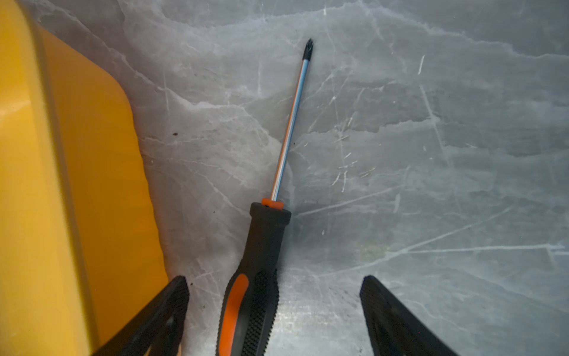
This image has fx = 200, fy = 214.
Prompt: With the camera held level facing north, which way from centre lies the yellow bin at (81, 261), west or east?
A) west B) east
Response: A

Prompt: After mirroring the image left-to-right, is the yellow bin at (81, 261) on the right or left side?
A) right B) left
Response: A

